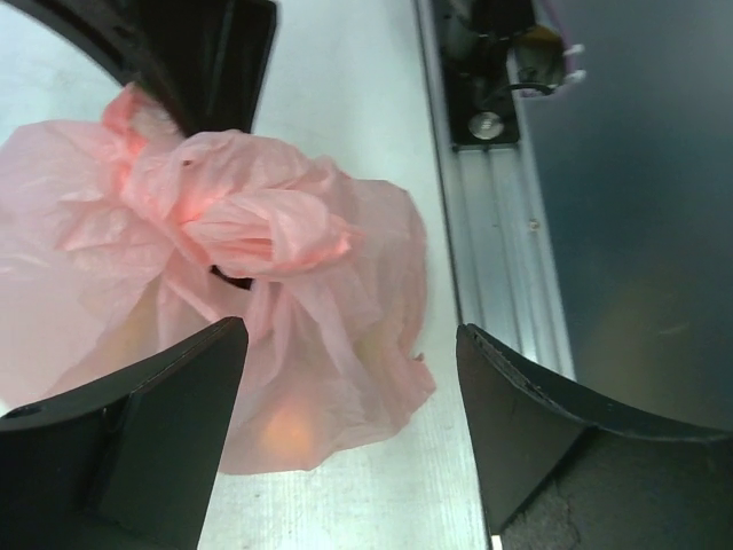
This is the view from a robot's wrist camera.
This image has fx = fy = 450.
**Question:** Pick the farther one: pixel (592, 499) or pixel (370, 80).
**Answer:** Pixel (370, 80) is deeper.

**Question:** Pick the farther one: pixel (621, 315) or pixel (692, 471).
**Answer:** Pixel (621, 315) is deeper.

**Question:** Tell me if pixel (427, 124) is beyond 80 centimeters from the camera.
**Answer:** No.

